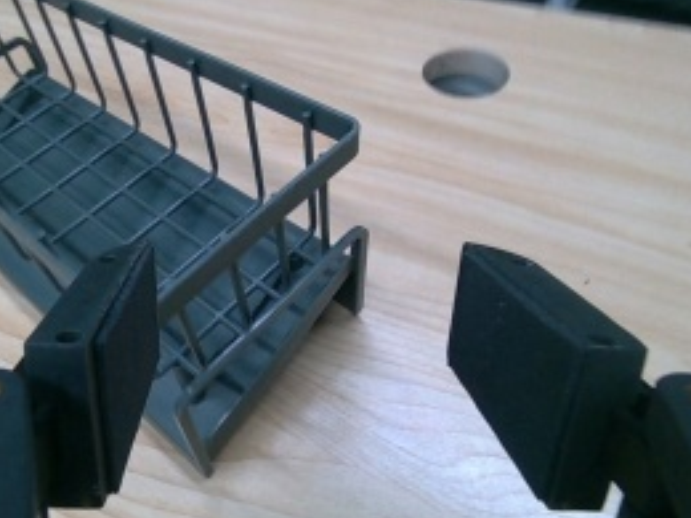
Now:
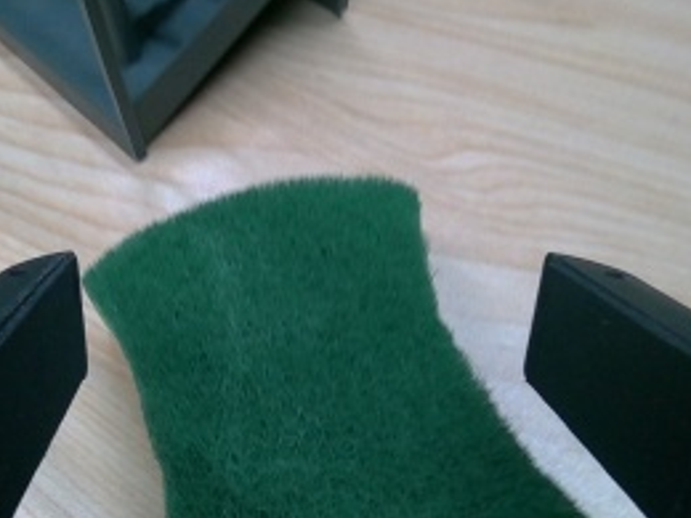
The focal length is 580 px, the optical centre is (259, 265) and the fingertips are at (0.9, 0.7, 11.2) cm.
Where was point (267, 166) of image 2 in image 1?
[312, 477]
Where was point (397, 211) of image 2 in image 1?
out of view
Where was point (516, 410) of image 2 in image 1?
out of view
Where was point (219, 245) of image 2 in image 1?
out of view
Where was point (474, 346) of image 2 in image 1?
out of view
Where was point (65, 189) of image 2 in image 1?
[150, 508]
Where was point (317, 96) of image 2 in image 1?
[346, 403]
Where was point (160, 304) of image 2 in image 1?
out of view
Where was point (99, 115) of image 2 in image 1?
[172, 439]
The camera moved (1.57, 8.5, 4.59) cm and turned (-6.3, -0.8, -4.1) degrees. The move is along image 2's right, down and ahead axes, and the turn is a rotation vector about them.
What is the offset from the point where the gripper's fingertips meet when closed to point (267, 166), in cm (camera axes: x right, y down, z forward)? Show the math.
Same point in image 1: (312, 477)
Lens distortion: small
Corrected for the turn = (312, 477) rotated by (6.3, 0.8, 4.1) degrees = (306, 411)
Parallax in y = 411 - 166 = 245 px
Pixels from centre = 411 - 265 = 146 px
Depth = (focal length × move down - pixels from centre × move ahead) / parallax = (580 × 8.5 - 146 × 4.59) / 245 = (4930 - 670.14) / 245 = 4259.86 / 245 = 17.4 cm
Right of the camera = (x - centre x) × depth / focal length = (267 - 259) × 17.4 / 580 = 0.2 cm
Down from the camera = (y - centre y) × depth / focal length = (166 - 265) × 17.4 / 580 = -3.0 cm
Offset = (right, down, depth) - fingertips = (0.2, -3.0, 17.4) - (0.9, 0.7, 11.2) = (-0.7, -3.7, 6.2) cm
Is that point where the fingertips would close? no
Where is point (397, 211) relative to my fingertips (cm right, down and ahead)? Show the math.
Same point in image 1: out of view, so can't triangulate
Depth by eye ≈ 12.6 cm
Right of the camera = (x - centre x) × depth / focal length = (397 - 259) × 12.6 / 580 = 3.0 cm
Down from the camera = (y - centre y) × depth / focal length = (211 - 265) × 12.6 / 580 = -1.2 cm
Offset = (right, down, depth) - fingertips = (3.0, -1.2, 12.6) - (0.9, 0.7, 11.2) = (2.1, -1.9, 1.4) cm
Is that point where the fingertips would close? no
